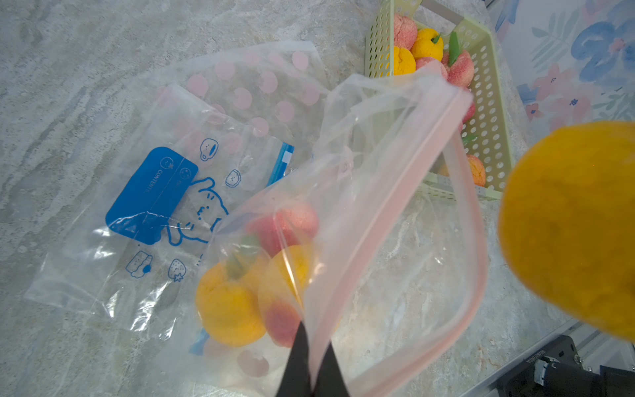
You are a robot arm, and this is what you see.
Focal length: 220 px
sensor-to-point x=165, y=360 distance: 21 cm
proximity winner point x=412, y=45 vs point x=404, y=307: point x=404, y=307
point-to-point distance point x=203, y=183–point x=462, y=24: 47 cm
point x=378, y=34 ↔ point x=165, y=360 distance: 47 cm
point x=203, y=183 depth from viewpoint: 25 cm
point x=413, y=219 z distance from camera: 35 cm
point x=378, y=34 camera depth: 34 cm
